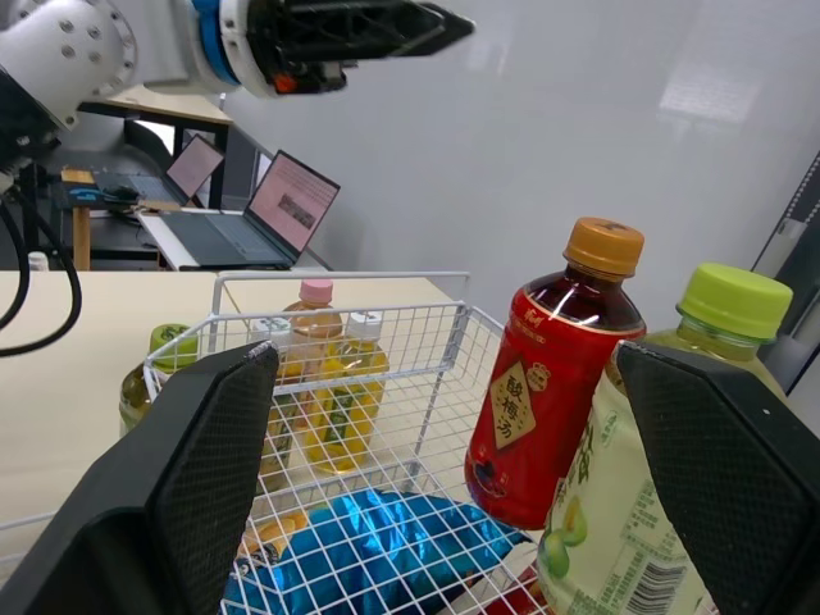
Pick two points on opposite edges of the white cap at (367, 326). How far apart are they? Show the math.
True size ≈ 2.9 cm
Edges: (346, 326), (381, 326)
Size in pixels = 381 − 346 = 35 px
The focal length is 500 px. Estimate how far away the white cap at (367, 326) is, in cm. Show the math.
Depth = focal length × true size ÷ size in pixels = 500 × 2.9 ÷ 35 = 41.4 cm
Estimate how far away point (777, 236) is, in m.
0.61
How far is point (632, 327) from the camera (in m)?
0.24
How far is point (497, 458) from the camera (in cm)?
28.0
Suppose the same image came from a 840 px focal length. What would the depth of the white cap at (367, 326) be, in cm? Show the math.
Depth = focal length × true size ÷ size in pixels = 840 × 2.9 ÷ 35 = 69.6 cm
